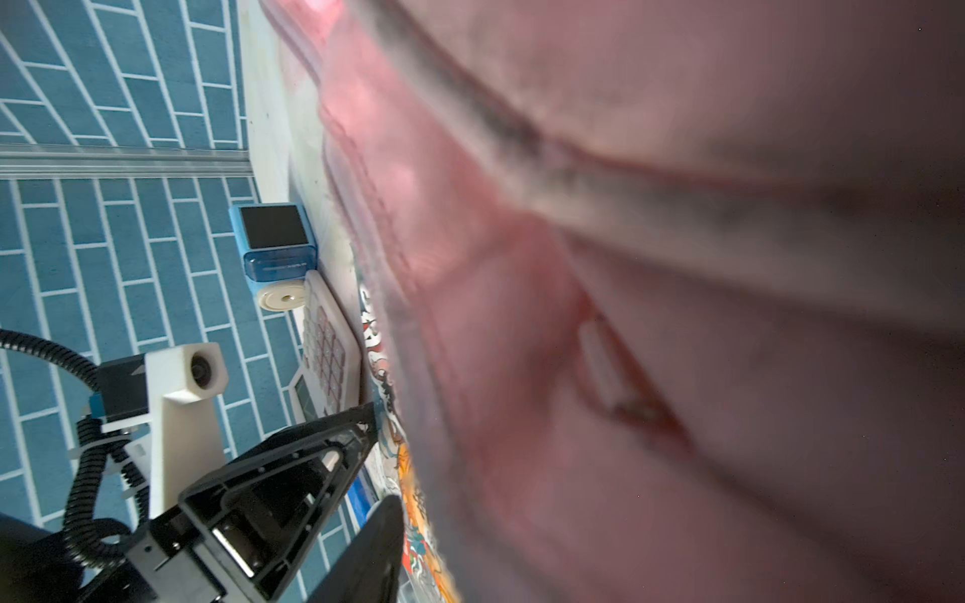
Lining up the fingers on the blue sharpener at pixel (x=273, y=245) means moving them 188 mm left and 5 mm up.
Along the gripper's pointing direction, the blue sharpener at pixel (x=273, y=245) lies ahead of the fingertips by 223 mm.
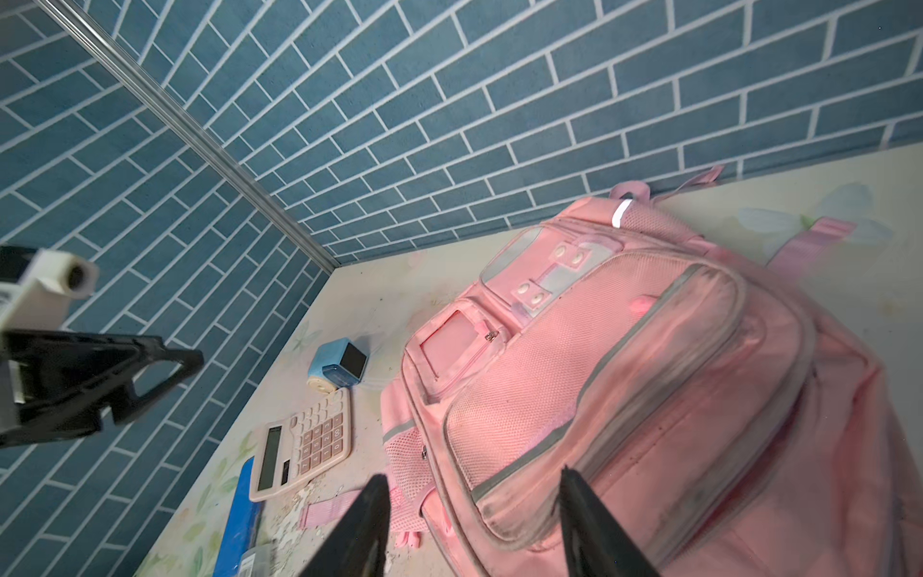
Along the gripper's pointing direction, the backpack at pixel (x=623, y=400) lies ahead of the fingertips by 85 mm.
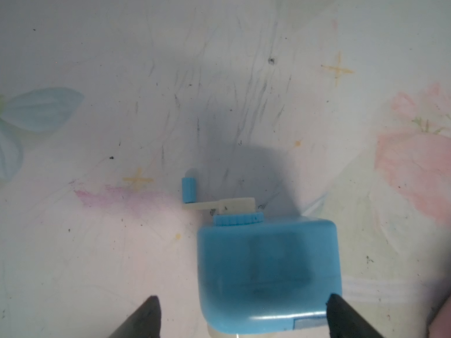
Along the gripper's pointing direction, the pencil sharpener at pixel (x=268, y=260) lies ahead of the fingertips by 21 mm.
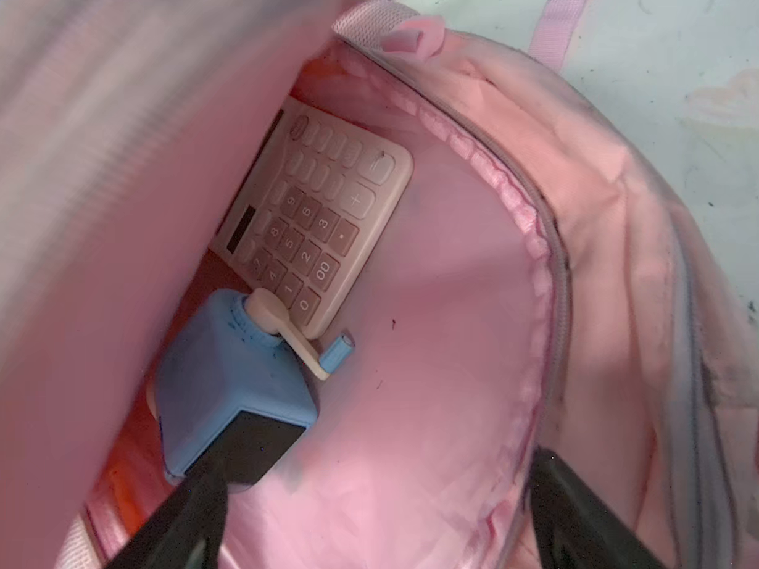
Along the gripper's pointing direction, the calculator at pixel (x=326, y=214) lies ahead of the fingertips by 133 mm.
